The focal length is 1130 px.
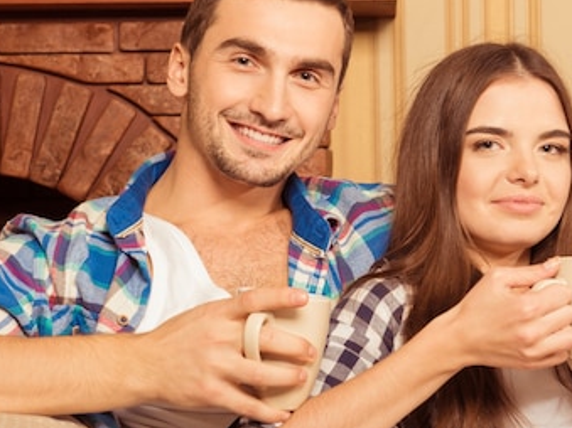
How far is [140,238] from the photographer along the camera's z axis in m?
1.49

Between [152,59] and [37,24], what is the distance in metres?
0.25

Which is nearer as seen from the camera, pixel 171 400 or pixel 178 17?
pixel 171 400

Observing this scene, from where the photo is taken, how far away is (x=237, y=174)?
1.56 m

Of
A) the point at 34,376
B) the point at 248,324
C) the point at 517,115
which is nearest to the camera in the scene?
the point at 248,324

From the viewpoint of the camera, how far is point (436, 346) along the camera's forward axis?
1120 millimetres

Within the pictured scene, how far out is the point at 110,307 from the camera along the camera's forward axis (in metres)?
1.46

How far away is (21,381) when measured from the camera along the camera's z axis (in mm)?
1211

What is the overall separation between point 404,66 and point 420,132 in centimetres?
98

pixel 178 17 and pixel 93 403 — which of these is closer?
pixel 93 403

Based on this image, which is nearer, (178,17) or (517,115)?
(517,115)

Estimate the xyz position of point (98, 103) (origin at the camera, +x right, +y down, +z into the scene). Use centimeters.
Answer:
(-40, -24, 241)

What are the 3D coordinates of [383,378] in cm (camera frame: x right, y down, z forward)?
(10, 17, 113)

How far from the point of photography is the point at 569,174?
4.73ft

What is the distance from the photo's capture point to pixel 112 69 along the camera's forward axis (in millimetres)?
2405

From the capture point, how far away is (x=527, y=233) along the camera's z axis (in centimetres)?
140

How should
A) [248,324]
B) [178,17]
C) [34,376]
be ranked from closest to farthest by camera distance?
[248,324]
[34,376]
[178,17]

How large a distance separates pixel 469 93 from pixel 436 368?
1.53 ft

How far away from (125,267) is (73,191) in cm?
95

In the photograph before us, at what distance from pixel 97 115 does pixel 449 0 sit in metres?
0.81

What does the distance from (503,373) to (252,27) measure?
0.58 m

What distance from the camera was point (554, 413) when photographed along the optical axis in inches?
54.5

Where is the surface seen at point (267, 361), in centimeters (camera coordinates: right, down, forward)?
(-2, 14, 106)
